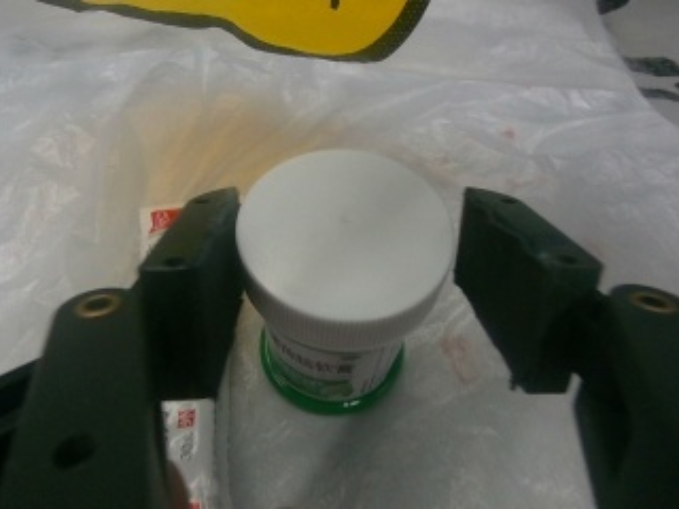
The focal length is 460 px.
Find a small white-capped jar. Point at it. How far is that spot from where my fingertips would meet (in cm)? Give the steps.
Where the fingertips would meet: pixel (347, 235), depth ≈ 10.8 cm
Small white-capped jar: pixel (340, 264), depth ≈ 7.2 cm
Ahead = object depth − fingertip depth = 7.2 − 10.8 = -3.6 cm
Right of the fingertips ≈ -0.3 cm
Down from the fingertips ≈ 0.6 cm
Distance = √(ahead² + right² + down²) = √((-3.6)² + (-0.3)² + 0.6²) = 3.7 cm
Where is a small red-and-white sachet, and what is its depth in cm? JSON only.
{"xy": [187, 431], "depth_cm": 10.4}
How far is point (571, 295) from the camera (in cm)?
6.6
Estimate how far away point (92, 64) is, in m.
0.195
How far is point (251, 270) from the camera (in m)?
0.072
